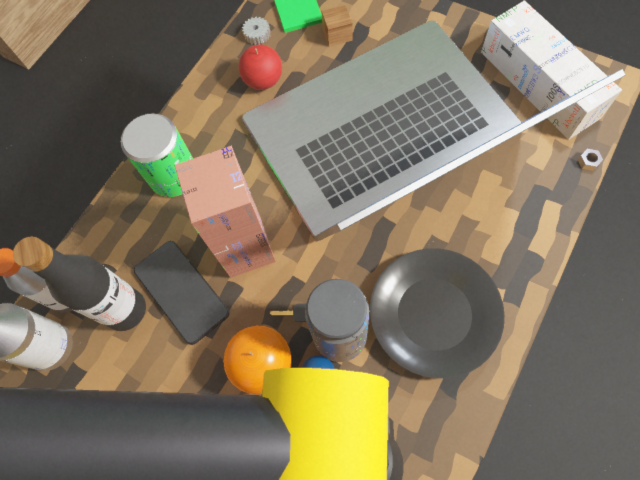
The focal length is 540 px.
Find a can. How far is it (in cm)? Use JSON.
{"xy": [155, 152], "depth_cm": 68.9}
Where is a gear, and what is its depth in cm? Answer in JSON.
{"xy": [256, 30], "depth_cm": 87.1}
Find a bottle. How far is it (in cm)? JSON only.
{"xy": [83, 284], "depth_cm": 58.0}
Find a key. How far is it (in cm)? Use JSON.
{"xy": [294, 313], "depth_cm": 71.1}
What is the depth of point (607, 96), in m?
0.727
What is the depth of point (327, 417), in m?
0.310
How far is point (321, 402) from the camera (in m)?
0.313
